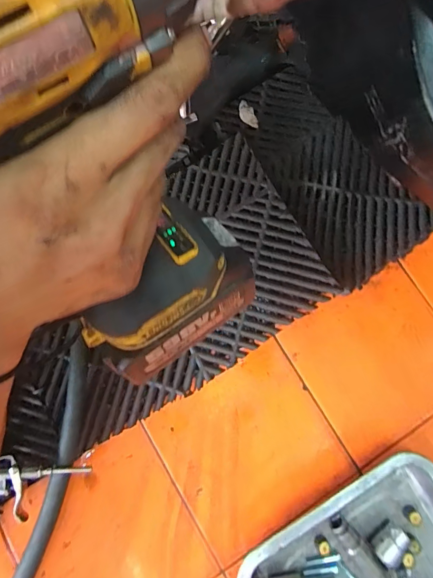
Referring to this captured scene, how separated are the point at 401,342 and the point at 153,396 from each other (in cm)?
32.9

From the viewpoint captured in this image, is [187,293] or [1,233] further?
[187,293]

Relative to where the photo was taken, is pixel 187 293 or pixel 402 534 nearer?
pixel 187 293

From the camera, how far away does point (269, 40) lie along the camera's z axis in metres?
0.499

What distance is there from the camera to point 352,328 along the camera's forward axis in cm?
52.9

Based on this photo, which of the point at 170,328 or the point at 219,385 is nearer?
the point at 170,328

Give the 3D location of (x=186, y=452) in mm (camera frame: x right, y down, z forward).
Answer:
(-43, 192, 508)

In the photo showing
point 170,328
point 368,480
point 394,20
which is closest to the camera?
point 394,20

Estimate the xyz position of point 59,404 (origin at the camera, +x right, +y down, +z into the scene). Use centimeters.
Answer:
(-19.9, 13.6, 48.2)

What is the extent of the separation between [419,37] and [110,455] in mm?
509

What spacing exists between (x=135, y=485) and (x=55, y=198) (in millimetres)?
473

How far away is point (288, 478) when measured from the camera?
1.691 feet

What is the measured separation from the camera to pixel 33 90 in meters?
0.087

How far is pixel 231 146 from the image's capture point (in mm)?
484

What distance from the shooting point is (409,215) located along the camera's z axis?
0.522 meters

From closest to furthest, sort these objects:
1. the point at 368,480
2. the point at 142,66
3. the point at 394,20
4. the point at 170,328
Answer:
the point at 142,66 < the point at 394,20 < the point at 170,328 < the point at 368,480

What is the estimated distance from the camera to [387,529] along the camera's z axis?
0.522 metres

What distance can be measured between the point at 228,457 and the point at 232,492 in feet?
0.120

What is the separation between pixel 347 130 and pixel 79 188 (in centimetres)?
51.4

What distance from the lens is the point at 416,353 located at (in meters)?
0.535

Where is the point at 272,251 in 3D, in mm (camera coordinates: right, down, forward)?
(71, -57, 501)

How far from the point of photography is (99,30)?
8.4cm

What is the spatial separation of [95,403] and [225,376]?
0.168 meters
